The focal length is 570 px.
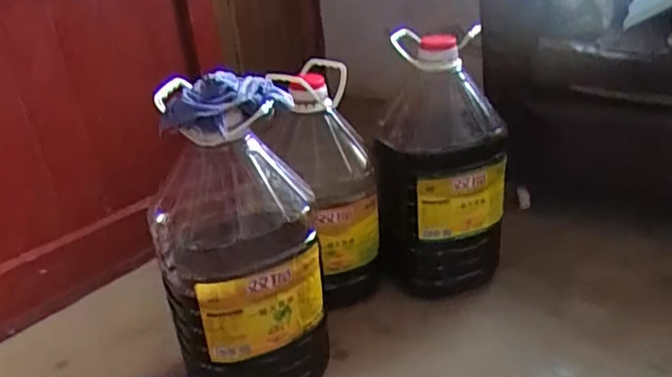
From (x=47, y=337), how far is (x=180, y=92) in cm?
67.4

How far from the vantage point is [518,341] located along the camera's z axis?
1.104 m

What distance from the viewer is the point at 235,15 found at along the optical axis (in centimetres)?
166.1

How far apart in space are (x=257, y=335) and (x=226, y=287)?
9.9 cm

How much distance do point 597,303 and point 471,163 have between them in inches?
16.47

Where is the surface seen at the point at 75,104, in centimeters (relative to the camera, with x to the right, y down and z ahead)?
(-52.9, -17.0, 115.4)

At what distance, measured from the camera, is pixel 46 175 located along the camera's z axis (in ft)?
3.862

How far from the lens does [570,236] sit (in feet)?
4.926

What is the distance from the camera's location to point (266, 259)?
2.678 ft

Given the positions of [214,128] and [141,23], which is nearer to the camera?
[214,128]

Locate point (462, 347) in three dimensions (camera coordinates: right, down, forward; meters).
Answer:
(0.239, 0.300, 1.076)

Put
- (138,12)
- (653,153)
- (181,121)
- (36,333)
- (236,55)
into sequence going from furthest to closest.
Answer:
(236,55) > (653,153) > (36,333) > (138,12) > (181,121)

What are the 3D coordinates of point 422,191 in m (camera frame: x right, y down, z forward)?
(0.161, 0.005, 1.060)

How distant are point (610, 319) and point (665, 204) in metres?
0.514

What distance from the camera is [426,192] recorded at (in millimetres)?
1063

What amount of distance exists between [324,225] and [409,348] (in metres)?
0.278

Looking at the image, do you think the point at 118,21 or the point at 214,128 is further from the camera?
the point at 118,21

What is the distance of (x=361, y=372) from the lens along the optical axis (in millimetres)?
1031

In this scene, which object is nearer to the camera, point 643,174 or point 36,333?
point 36,333

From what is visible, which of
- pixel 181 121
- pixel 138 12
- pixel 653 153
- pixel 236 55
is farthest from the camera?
pixel 236 55

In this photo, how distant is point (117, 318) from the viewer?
1140 millimetres

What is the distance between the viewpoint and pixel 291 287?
33.97 inches

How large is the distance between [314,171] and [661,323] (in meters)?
0.757
